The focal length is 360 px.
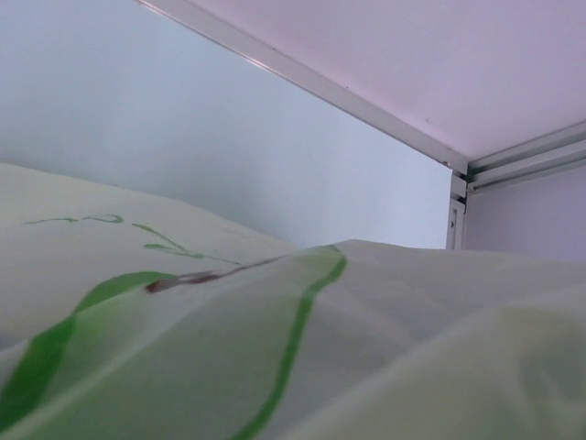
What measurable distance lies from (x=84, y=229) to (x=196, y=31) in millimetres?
178

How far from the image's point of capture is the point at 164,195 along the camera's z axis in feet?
0.796

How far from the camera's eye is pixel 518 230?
14.34 inches

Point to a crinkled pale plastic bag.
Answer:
[275,366]

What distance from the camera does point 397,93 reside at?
33.8 cm

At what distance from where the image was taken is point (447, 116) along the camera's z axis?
35.7cm

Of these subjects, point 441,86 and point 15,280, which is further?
point 441,86

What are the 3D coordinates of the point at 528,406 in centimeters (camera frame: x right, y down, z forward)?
(3.1, 2.4, 4.5)

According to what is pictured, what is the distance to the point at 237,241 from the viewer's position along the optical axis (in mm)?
244

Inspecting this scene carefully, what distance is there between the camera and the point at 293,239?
0.933ft

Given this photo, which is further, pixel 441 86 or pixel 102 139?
pixel 441 86

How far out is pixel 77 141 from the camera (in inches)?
8.80

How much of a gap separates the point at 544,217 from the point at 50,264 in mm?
407

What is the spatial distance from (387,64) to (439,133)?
11.3 cm

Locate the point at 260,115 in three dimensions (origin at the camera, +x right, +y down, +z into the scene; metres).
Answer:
(-0.026, -0.085, 0.294)

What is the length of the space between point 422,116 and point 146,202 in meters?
0.278

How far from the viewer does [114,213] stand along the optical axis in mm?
218

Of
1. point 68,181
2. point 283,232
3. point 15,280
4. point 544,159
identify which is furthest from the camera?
point 544,159
